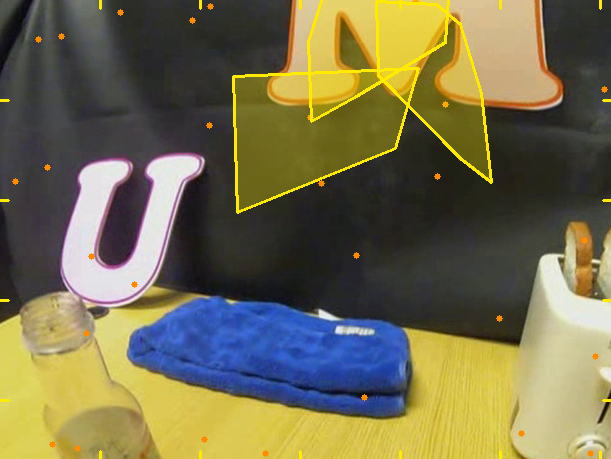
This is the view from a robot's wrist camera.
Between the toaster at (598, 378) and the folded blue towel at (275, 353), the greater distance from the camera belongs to the folded blue towel.
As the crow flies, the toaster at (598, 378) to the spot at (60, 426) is 34 centimetres.
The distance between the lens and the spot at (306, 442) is 32 centimetres.
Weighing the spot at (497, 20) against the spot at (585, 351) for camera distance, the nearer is the spot at (585, 351).
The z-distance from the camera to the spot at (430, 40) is 46 centimetres.
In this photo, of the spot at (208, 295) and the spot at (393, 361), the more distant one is the spot at (208, 295).
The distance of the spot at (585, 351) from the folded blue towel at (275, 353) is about 32 centimetres.
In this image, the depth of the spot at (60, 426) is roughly 16 centimetres.
